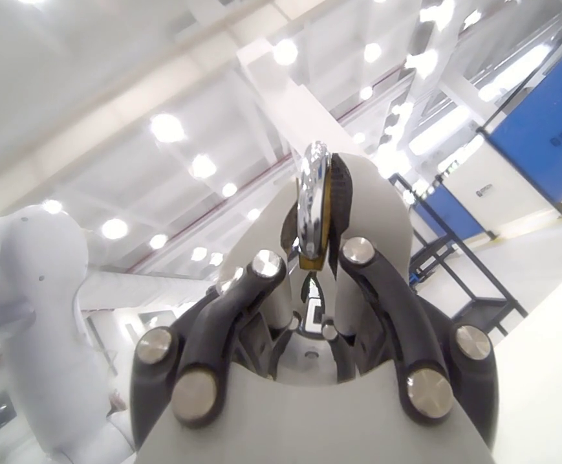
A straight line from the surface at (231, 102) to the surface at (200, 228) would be 8.3 feet long.
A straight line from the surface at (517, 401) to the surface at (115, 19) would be 13.2 feet long.
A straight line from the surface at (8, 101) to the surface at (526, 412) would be 14.5 feet long.
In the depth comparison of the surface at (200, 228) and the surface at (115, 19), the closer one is the surface at (115, 19).
